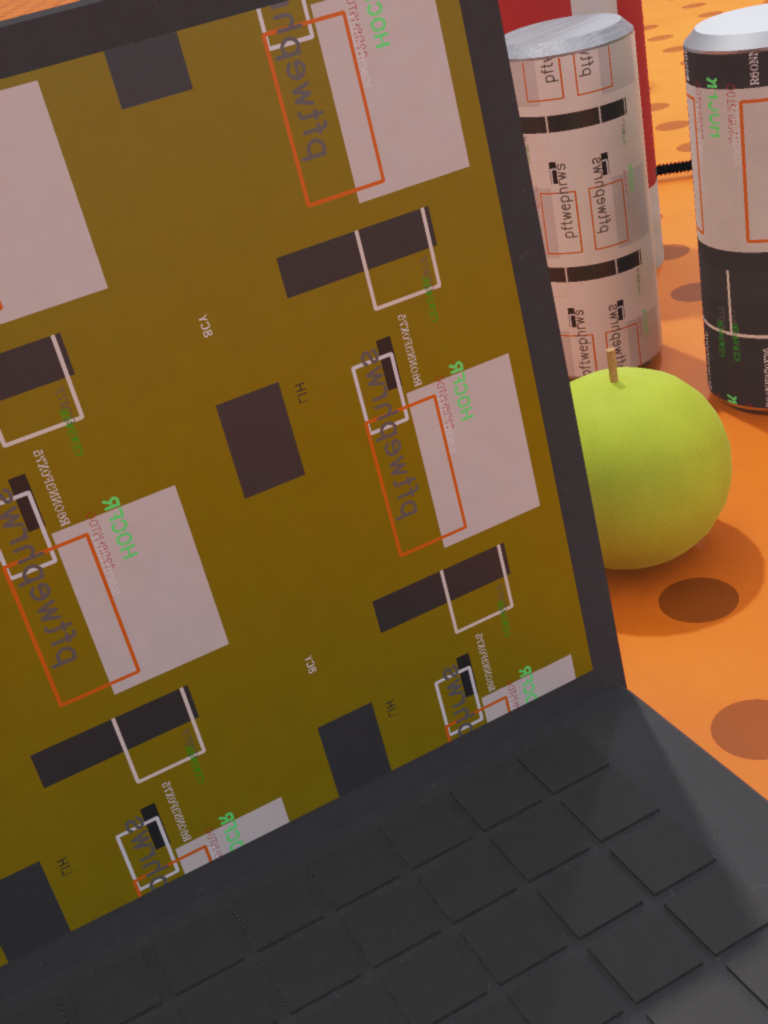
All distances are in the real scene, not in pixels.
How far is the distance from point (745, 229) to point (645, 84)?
177mm

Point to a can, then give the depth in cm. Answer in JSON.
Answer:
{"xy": [590, 185], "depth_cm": 45.9}

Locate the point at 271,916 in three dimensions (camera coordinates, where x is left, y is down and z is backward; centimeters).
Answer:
(2.5, 8.9, -27.2)

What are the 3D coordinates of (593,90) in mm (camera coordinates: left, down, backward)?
(-75, -151, -443)

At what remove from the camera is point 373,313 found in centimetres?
25.8

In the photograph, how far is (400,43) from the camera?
24.4 cm

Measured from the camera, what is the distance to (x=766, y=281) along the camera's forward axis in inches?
16.57

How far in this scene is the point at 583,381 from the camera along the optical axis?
371 mm

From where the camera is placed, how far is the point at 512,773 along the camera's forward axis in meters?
0.30

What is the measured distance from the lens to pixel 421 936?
259 millimetres

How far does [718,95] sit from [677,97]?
51.9cm

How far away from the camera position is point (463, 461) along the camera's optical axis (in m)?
0.28

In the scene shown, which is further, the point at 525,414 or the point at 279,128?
the point at 525,414

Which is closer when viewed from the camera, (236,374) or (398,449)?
(236,374)

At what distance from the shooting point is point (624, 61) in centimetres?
44.5

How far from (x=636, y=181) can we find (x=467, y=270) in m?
0.23

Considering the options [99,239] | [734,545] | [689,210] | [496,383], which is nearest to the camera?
[99,239]

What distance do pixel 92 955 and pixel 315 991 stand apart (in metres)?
0.06
